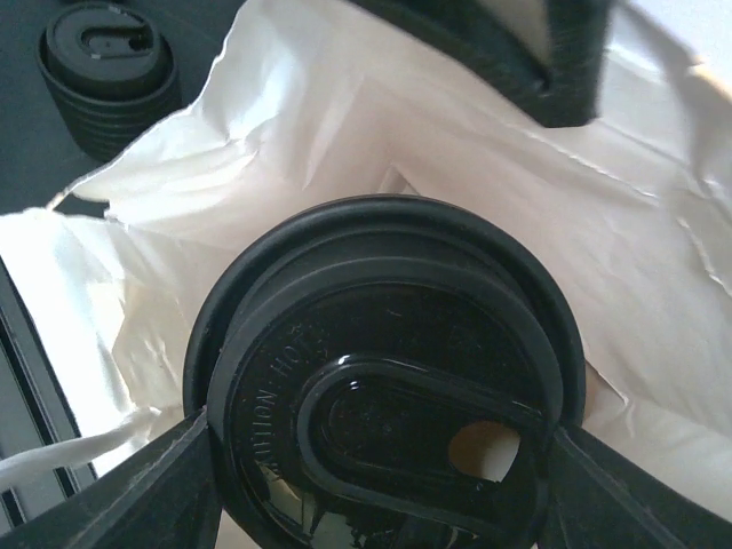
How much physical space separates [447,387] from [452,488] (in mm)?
23

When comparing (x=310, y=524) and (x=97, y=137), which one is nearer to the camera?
(x=310, y=524)

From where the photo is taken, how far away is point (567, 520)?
0.06 meters

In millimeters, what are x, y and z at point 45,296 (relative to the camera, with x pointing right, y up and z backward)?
(-224, -15, -313)

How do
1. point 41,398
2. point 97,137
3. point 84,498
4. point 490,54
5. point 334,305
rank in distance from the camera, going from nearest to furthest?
point 84,498
point 334,305
point 490,54
point 41,398
point 97,137

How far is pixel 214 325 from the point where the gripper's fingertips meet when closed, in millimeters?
41

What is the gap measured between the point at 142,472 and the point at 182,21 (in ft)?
1.57

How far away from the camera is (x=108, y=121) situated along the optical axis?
317 millimetres

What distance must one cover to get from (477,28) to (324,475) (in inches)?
4.19

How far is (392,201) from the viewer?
9.2 centimetres

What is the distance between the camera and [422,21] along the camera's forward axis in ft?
0.34

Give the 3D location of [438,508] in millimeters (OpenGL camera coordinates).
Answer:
(15, -46, -88)

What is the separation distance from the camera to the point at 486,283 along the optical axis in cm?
8.1

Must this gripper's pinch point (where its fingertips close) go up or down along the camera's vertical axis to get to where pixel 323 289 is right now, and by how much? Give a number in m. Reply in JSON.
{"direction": "up", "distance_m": 0.031}

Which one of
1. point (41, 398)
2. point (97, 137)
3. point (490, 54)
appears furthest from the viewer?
point (97, 137)

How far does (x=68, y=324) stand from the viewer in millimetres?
312

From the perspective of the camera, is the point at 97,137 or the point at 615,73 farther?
the point at 97,137

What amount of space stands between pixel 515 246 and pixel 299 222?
4.5 centimetres

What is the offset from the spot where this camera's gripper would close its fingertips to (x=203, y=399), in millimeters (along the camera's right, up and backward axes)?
(-38, 6, -3)

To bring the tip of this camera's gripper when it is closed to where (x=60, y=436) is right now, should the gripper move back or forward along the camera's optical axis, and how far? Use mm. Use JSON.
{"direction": "forward", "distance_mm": 197}

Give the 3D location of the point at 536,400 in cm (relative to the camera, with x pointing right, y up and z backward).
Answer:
(3.4, -2.4, -8.6)

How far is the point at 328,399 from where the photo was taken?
8.7 cm

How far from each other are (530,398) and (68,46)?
1.161 feet

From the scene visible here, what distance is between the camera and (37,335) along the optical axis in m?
0.31

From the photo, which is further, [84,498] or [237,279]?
[237,279]

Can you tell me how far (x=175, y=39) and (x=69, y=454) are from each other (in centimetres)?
36.6

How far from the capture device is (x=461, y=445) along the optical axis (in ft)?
0.30
